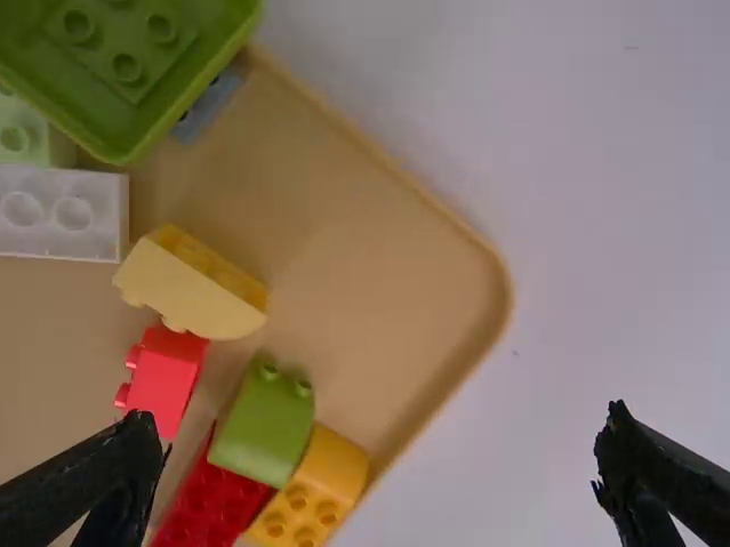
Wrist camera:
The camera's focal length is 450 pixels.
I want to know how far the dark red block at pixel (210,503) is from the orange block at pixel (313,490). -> Approximately 4.3 cm.
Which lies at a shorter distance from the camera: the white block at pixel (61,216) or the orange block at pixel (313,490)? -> The white block is nearer the lens.
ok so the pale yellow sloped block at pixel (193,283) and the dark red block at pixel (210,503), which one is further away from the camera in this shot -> The dark red block is further.
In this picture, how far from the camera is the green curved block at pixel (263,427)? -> 17.7 cm.
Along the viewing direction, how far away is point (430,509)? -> Maybe 23.1 cm.
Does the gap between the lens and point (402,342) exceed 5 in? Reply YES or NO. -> YES
